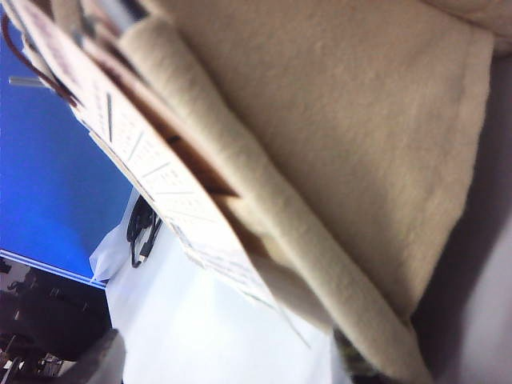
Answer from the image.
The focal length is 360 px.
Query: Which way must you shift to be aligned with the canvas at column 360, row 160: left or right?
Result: From what I can see, right.
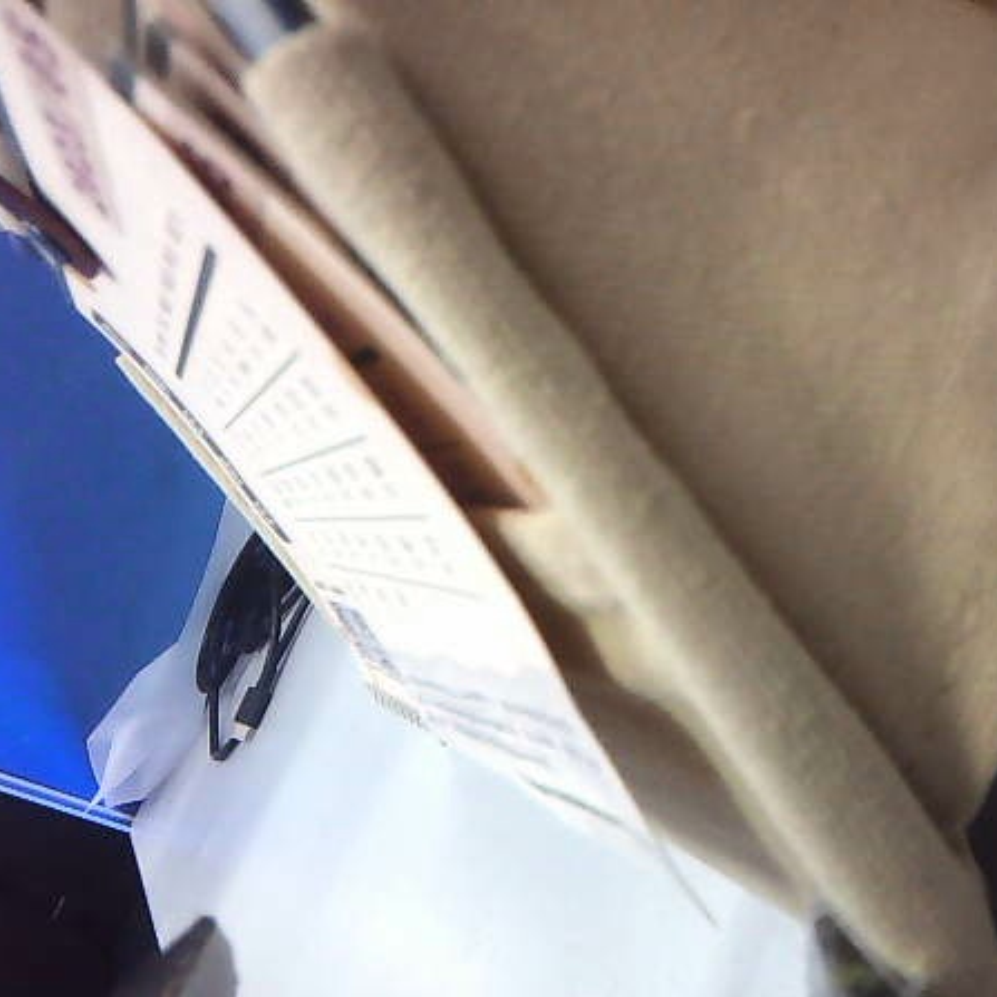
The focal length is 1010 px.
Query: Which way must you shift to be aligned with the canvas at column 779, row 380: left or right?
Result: From what I can see, right.
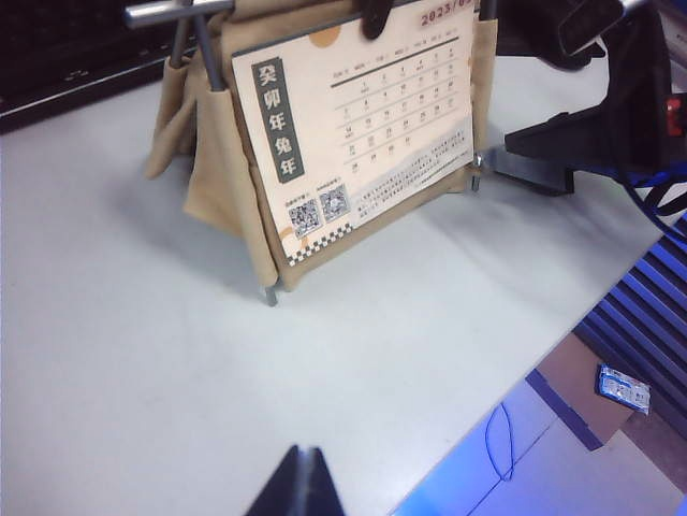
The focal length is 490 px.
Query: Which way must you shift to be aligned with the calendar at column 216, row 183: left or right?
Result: From what I can see, left.
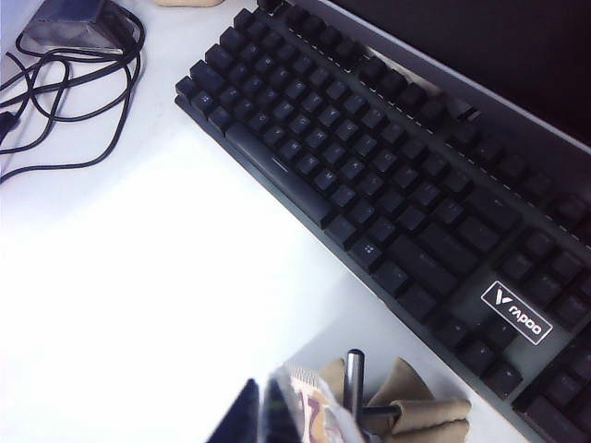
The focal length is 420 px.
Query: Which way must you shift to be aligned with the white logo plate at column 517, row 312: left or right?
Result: From what I can see, right.
